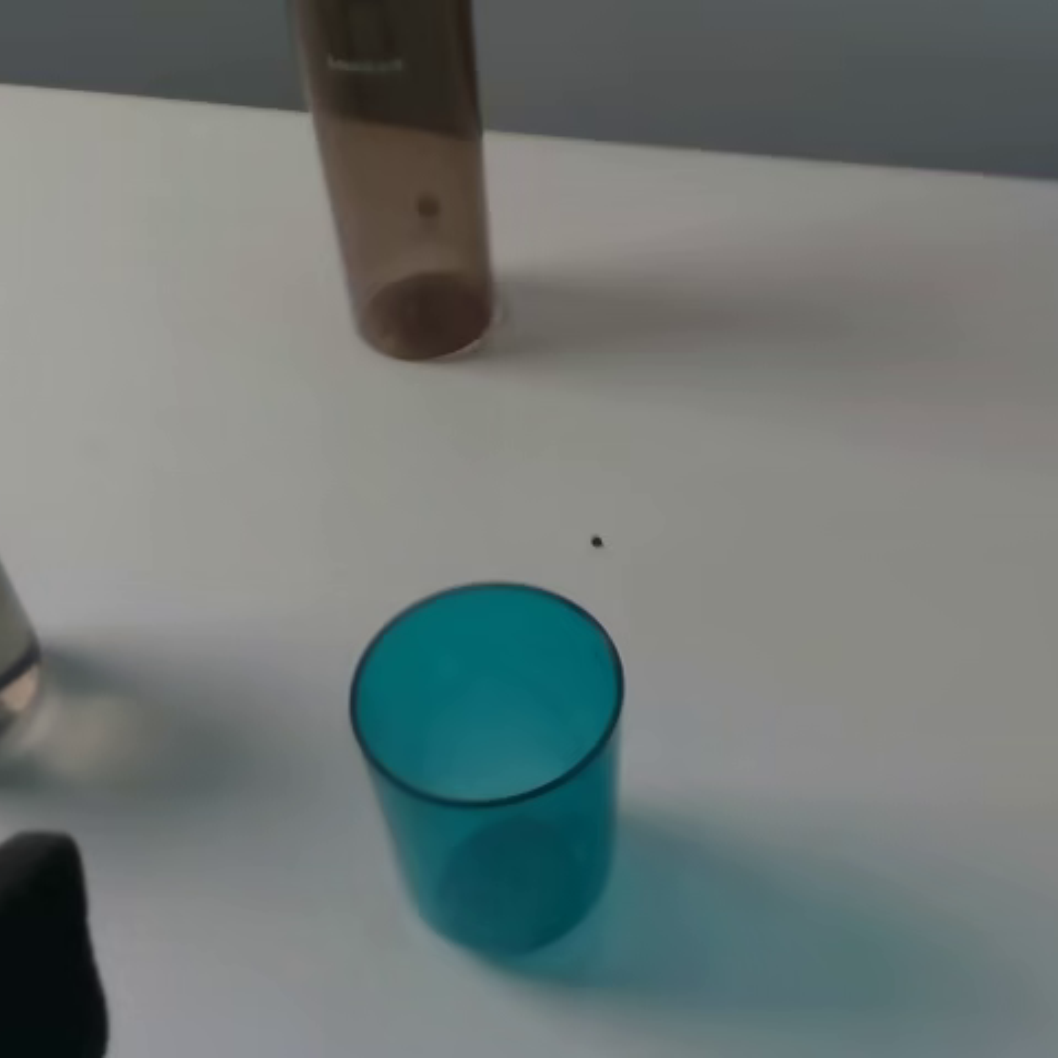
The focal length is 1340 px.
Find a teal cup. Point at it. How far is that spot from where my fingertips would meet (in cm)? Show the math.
Where the fingertips would meet: pixel (592, 866), depth: about 12.0 cm
Teal cup: pixel (490, 761), depth: about 41.4 cm
Ahead = object depth - fingertip depth = 41.4 - 12.0 = 29.4 cm
Right of the fingertips: about -2.5 cm
Down from the fingertips: about 4.1 cm
Distance = sqrt(ahead^2 + right^2 + down^2) = sqrt(29.4^2 + (-2.5)^2 + 4.1^2) = 29.8 cm
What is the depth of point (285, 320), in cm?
59.5
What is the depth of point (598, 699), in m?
0.366
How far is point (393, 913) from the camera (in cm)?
40.0
